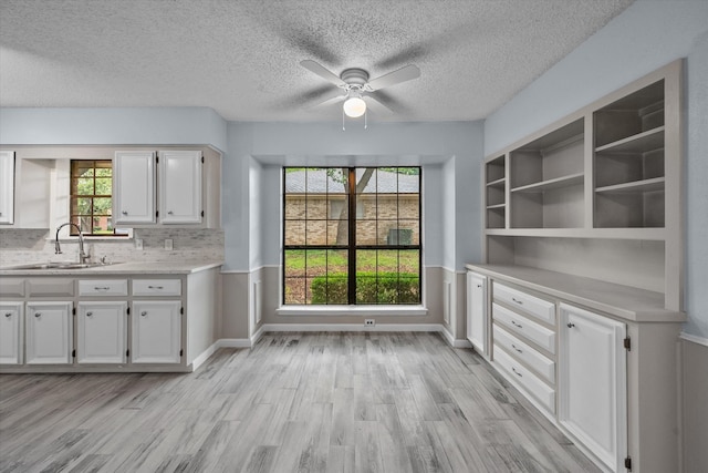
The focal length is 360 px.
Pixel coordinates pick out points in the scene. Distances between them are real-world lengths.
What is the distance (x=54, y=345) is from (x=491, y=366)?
3.97 metres

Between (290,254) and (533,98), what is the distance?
328cm

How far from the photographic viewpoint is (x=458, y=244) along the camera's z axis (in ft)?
13.2

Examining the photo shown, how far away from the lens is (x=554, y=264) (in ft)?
10.5

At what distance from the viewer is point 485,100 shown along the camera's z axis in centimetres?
341

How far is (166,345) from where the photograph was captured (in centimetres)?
325

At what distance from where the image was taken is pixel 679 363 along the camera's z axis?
1642 mm

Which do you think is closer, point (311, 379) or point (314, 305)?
point (311, 379)

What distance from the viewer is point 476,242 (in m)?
4.04

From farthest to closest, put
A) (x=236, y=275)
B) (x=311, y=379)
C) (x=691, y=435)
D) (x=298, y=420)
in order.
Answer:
(x=236, y=275), (x=311, y=379), (x=298, y=420), (x=691, y=435)

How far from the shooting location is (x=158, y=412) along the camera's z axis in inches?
101

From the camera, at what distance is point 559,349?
2209mm

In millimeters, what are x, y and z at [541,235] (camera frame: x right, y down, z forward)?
(1489, -9, 2848)

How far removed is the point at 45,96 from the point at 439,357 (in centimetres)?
452

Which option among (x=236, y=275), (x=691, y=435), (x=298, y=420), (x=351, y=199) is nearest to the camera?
(x=691, y=435)

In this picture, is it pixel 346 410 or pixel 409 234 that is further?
pixel 409 234

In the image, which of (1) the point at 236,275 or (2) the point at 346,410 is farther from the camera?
(1) the point at 236,275

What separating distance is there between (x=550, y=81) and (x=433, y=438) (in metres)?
2.69

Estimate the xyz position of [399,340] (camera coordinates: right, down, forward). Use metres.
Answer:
(0.54, 1.22, 4.21)

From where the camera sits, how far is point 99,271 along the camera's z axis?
317cm

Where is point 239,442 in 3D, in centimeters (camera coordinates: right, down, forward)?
(-70, 126, 220)

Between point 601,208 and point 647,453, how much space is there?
1.32 meters

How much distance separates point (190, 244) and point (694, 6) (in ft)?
14.1
